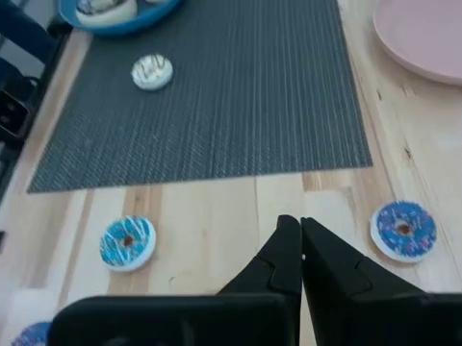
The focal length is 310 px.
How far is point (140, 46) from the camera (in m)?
0.431
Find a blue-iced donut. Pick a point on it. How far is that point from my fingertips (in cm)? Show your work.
Where the fingertips would meet: pixel (299, 229), depth ≈ 10.9 cm
Blue-iced donut: pixel (404, 235), depth ≈ 24.2 cm
Forward = object depth − fingertip depth = 24.2 − 10.9 = 13.3 cm
Right of the fingertips ≈ 9.5 cm
Down from the fingertips ≈ 2.8 cm
Total distance = √(forward² + right² + down²) = √(13.3² + 9.5² + 2.8²) = 16.6 cm
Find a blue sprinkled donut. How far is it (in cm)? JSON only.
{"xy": [34, 333], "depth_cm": 23.9}
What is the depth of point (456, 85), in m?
0.327
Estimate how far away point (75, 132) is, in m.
0.365
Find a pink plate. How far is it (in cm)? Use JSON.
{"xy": [434, 32], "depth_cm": 36.4}
